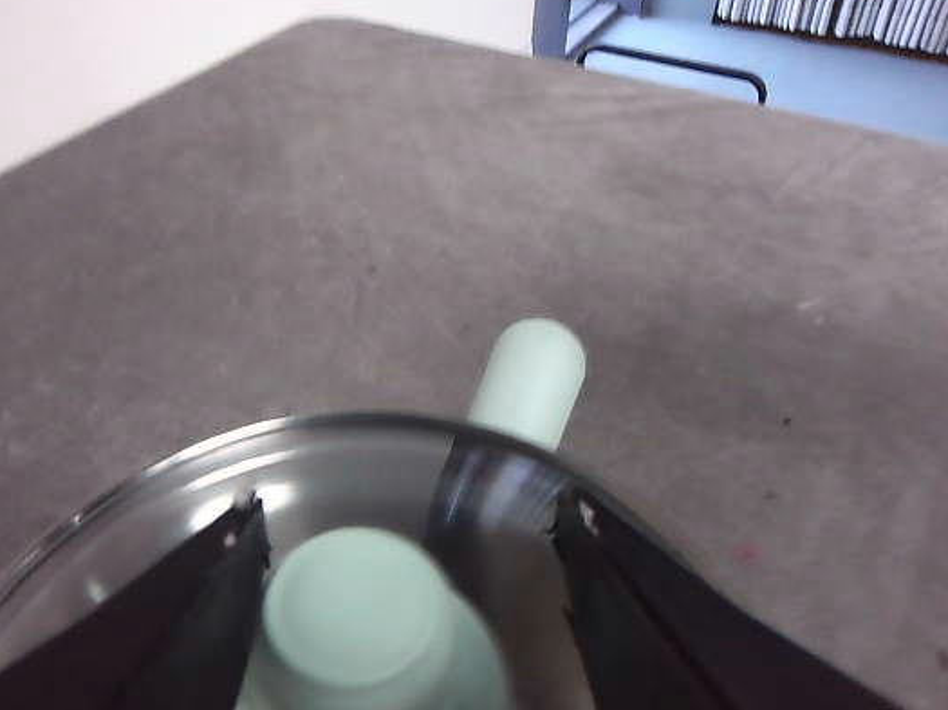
(1) to point at the knob located at (x=367, y=627) how must the gripper move in left right and up down
In cm, please. If it isn't there, say missing.
Solution: 0.8 cm left and 1.1 cm down in the gripper frame.
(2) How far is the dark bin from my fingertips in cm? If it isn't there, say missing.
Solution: missing
